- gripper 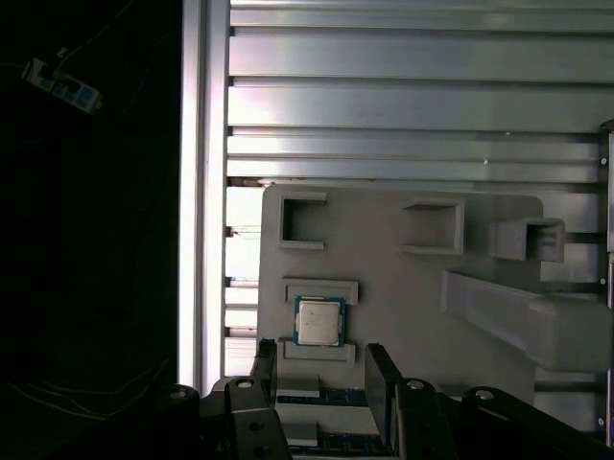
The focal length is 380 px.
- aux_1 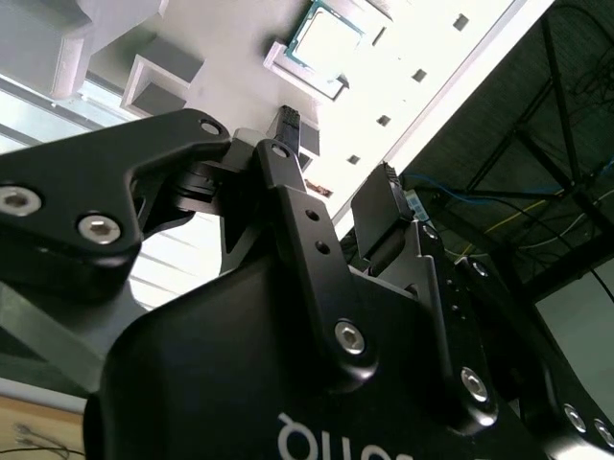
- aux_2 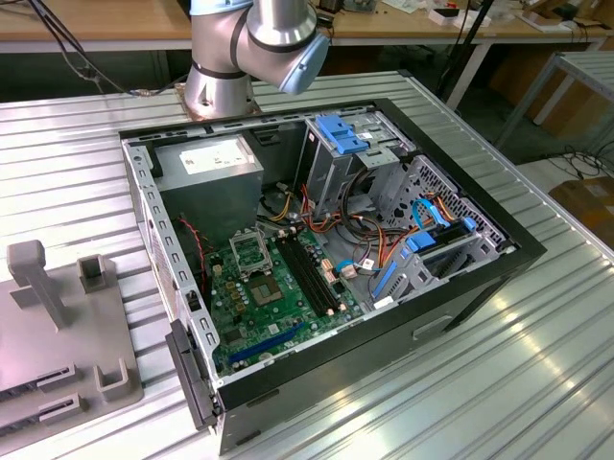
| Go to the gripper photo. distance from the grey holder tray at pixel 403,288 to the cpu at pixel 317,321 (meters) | 0.071 |
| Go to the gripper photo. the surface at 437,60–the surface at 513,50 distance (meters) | 0.061 |
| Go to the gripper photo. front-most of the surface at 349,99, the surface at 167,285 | surface at 349,99 |
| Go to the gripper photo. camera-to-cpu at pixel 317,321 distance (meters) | 0.281 |
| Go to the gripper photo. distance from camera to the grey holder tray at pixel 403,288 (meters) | 0.293 |
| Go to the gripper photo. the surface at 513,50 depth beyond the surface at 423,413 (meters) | 0.203 |
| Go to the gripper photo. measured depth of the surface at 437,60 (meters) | 0.298 |
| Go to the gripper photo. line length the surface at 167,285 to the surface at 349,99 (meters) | 0.977 |
